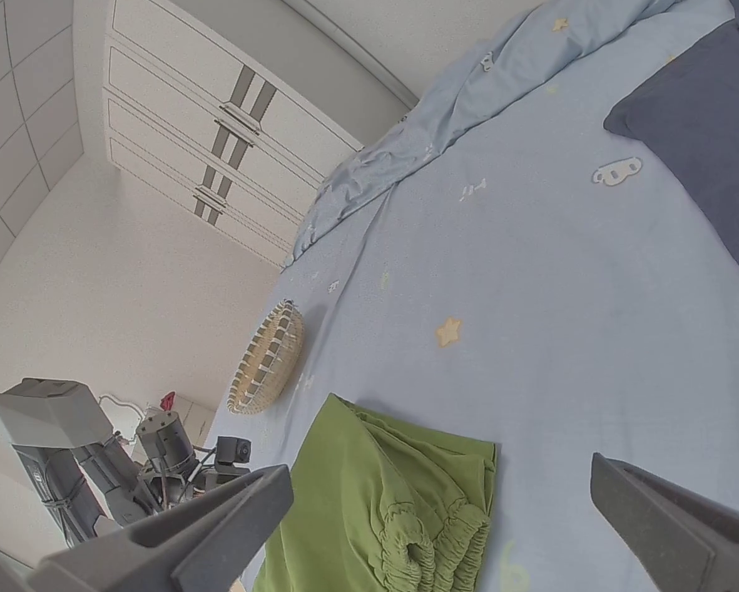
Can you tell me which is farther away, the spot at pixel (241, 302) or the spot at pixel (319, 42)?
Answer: spot at pixel (241, 302)
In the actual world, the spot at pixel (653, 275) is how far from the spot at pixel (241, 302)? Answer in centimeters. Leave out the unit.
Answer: 306.5
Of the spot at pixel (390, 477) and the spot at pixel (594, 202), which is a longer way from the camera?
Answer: spot at pixel (594, 202)
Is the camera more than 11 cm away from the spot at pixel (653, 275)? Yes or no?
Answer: yes
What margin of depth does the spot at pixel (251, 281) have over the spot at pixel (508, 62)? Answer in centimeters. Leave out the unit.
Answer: 234.5
